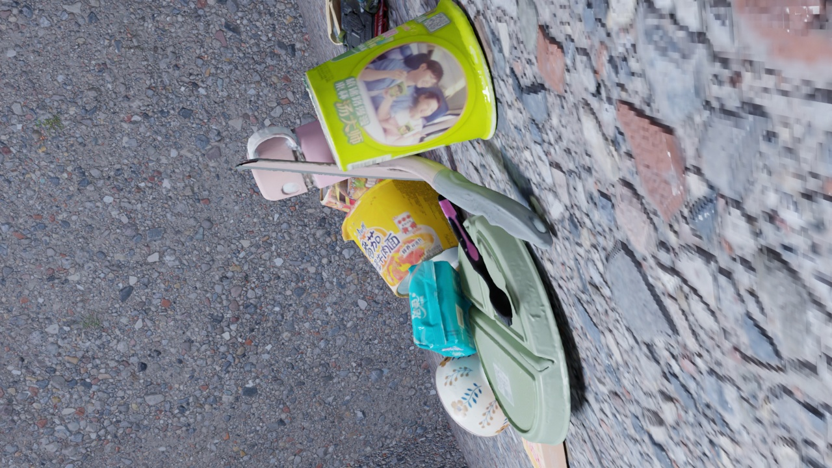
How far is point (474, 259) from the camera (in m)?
0.525
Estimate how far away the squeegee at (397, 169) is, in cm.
49.4
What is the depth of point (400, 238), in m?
0.676
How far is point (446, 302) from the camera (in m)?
0.649
